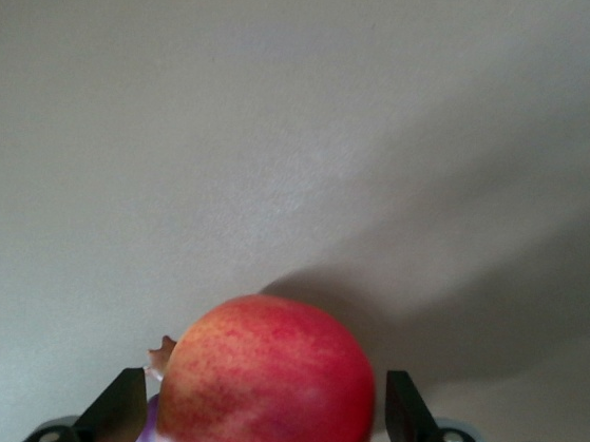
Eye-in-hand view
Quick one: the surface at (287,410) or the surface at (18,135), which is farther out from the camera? the surface at (18,135)
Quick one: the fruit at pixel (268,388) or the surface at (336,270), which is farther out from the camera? the surface at (336,270)
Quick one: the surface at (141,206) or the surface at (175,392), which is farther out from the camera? the surface at (141,206)
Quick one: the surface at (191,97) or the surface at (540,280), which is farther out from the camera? the surface at (191,97)
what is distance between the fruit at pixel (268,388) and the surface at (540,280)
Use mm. roughly 109 mm
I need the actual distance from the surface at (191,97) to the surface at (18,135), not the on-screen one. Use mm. roughly 110 mm
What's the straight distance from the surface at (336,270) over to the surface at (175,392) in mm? roughly 80 mm
